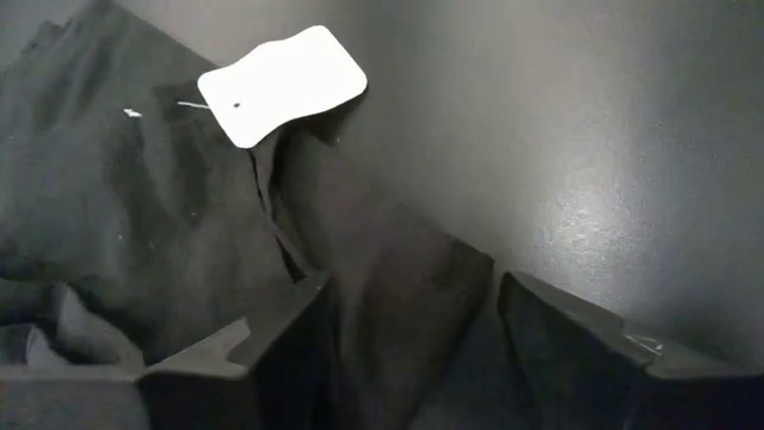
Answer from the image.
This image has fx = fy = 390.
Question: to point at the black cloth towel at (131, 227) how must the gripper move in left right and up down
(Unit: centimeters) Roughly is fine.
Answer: left by 9 cm / up by 1 cm

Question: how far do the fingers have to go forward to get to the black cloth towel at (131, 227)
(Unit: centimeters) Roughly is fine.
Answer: roughly 2 cm

